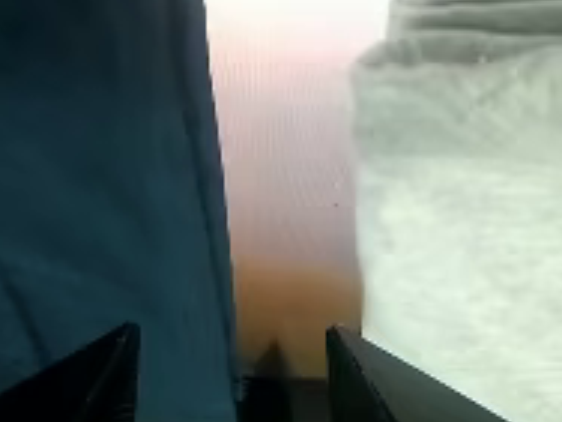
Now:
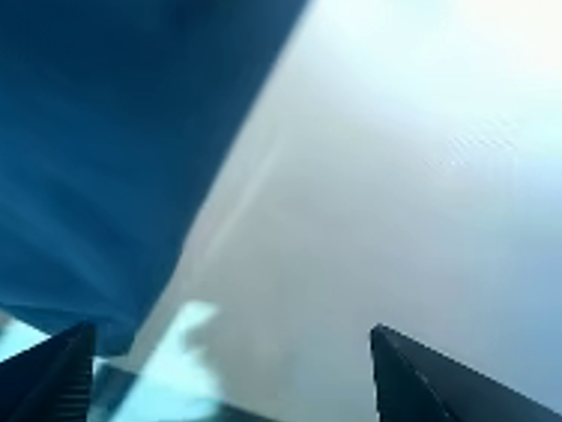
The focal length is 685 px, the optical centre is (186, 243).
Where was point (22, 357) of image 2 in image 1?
on the gripper
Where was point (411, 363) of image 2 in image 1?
on the gripper
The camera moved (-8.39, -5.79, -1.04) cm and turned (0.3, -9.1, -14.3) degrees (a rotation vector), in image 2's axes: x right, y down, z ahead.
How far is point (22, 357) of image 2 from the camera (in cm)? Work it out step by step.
In image 1: it moves with the camera, so can't triangulate
Depth ≈ 14.0 cm
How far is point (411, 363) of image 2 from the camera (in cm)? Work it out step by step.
In image 1: it moves with the camera, so can't triangulate
Depth ≈ 13.9 cm
